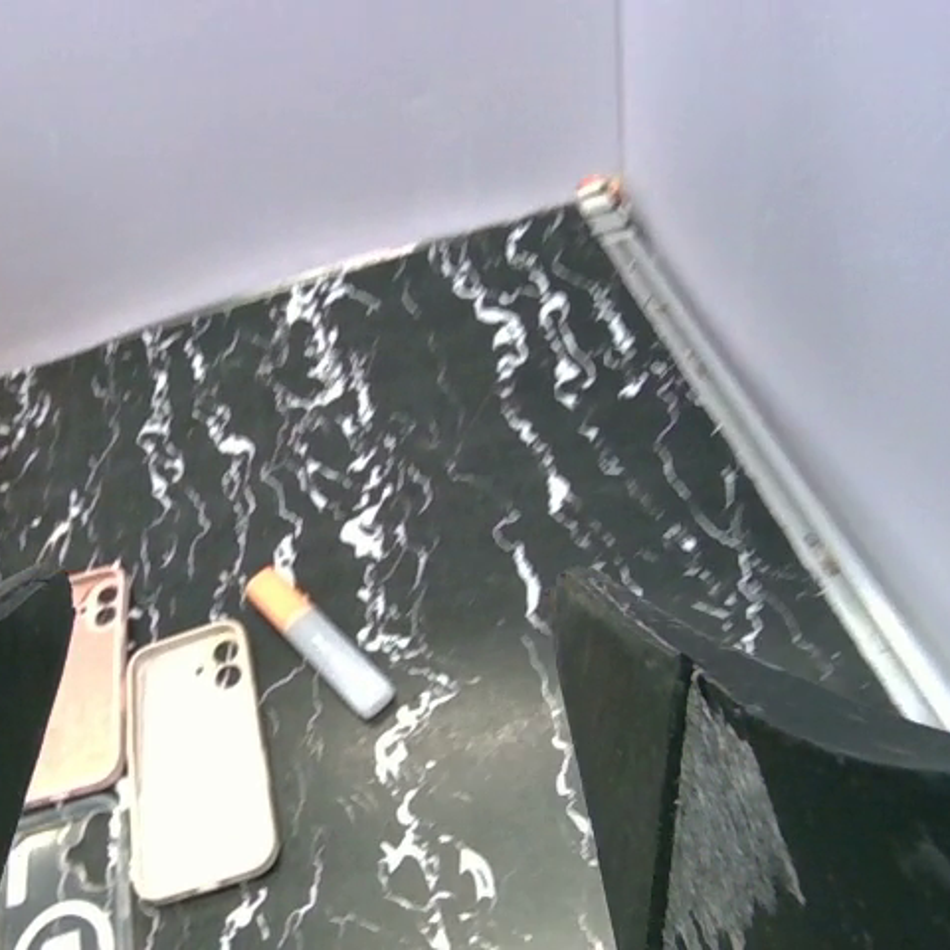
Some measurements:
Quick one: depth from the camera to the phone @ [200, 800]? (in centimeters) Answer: About 45.9 cm.
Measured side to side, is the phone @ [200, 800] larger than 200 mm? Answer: Nope.
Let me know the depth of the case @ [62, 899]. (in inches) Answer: About 17.4 in.
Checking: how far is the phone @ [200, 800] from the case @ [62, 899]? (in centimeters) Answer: About 8.5 cm.
